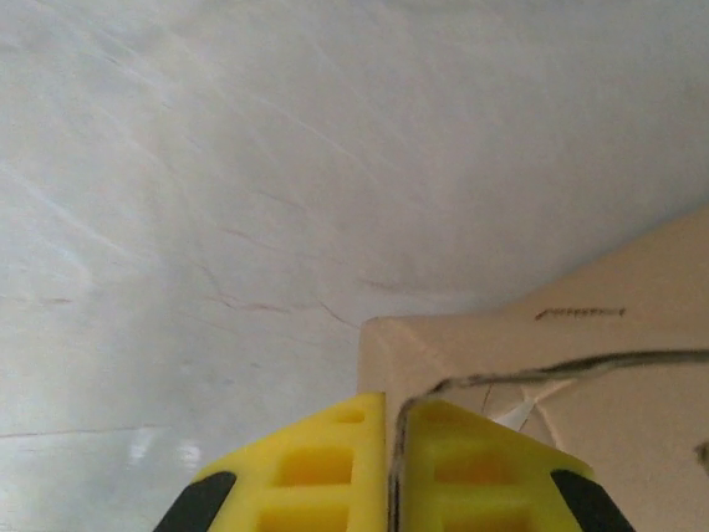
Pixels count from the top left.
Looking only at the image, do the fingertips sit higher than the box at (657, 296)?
no
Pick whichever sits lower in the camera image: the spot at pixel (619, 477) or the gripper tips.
the spot at pixel (619, 477)
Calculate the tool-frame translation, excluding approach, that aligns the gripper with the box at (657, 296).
right 10.2 cm / down 2.9 cm
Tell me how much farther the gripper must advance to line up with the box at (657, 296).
8.7 cm
